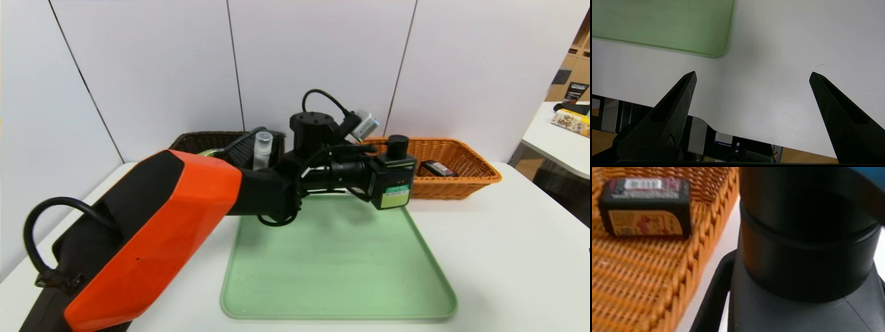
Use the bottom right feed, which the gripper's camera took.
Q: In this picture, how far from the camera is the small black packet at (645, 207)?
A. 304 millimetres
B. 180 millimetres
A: A. 304 millimetres
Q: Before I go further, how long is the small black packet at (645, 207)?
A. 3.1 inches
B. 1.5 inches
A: A. 3.1 inches
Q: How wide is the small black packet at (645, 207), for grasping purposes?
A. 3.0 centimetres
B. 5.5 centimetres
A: B. 5.5 centimetres
